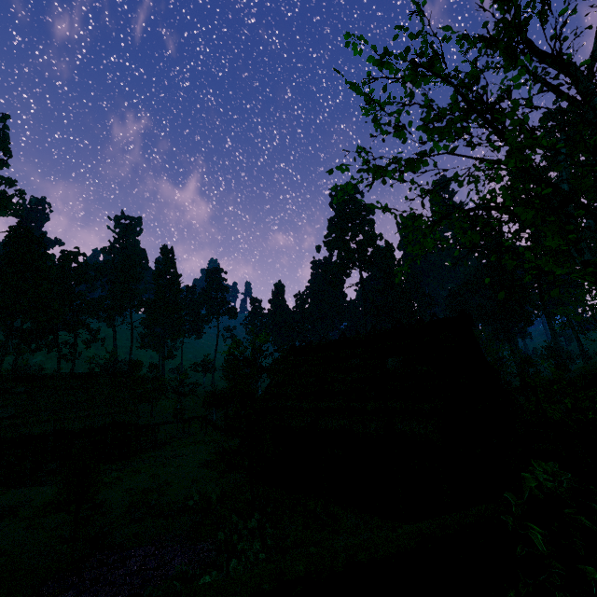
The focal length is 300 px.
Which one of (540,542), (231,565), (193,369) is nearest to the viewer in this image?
(540,542)

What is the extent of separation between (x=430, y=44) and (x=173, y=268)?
231 ft

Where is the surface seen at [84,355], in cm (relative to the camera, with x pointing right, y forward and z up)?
(-5706, 7956, -1529)

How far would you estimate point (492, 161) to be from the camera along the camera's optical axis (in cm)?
723

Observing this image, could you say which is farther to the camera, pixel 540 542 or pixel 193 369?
pixel 193 369

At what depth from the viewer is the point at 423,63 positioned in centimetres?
825

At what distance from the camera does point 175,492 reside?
18156mm

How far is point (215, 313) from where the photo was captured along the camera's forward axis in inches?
2975

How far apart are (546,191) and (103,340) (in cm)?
6741

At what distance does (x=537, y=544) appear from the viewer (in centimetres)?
145

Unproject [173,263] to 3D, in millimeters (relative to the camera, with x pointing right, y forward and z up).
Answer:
(-28812, 69062, 8093)

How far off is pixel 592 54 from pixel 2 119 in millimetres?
88577

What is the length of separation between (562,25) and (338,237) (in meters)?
71.6

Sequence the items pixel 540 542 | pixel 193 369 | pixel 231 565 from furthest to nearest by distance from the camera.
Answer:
pixel 193 369 → pixel 231 565 → pixel 540 542

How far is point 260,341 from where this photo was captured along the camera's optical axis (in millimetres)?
49156

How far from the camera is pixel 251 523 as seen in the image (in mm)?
12633

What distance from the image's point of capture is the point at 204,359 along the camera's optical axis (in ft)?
218

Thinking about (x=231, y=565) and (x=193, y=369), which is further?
(x=193, y=369)

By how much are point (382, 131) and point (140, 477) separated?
2471cm

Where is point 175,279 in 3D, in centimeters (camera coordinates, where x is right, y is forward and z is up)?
(-2805, 6825, 437)

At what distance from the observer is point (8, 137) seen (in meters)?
59.6

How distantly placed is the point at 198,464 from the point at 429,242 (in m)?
22.3
